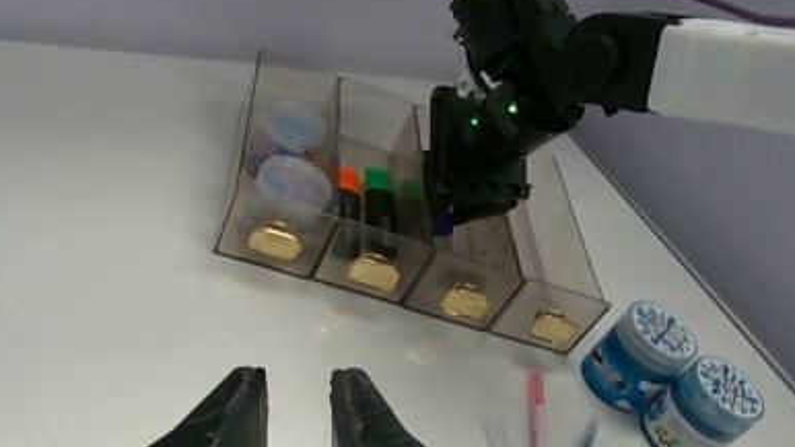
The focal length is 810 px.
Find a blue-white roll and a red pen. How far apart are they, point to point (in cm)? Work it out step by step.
Blue-white roll: at (713, 404), depth ≈ 59.7 cm
Red pen: at (538, 431), depth ≈ 59.8 cm
Difference in the image plane ≈ 13.2 cm
Depth difference = 59.8 - 59.7 = 0.1 cm
Distance = sqrt(difference in the image plane^2 + depth difference^2) = sqrt(13.2^2 + 0.1^2) = 13.2 cm
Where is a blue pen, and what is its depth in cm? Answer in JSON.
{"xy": [590, 435], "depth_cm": 61.6}
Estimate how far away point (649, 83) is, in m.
0.510
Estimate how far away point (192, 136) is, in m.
0.697
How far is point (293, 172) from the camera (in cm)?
60.9
